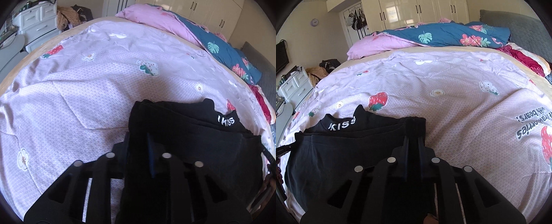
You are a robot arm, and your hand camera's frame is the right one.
[request] Camera-to-ribbed hem at [416, 125] range? Measure in cm. Tell me briefly.
[reply] Around 16.3 cm.
[request] Given the sheet at [457, 112] and the spot at pixel [457, 133], return the one farther from the camera. Tell me briefly.
[reply] That would be the sheet at [457, 112].
[request] Measure the straight-line distance from the spot at pixel [402, 68] to the ribbed hem at [416, 125]. Measure in cm. Tell me briefly.
[reply] Straight line: 28.8 cm.
[request] 20 cm — is the spot at pixel [365, 164] closer than that to the camera? Reply YES or NO.
[reply] YES
[request] camera to the spot at pixel [402, 68] distance pls
Measure in cm. Tell me briefly.
[reply] About 37.5 cm from the camera.
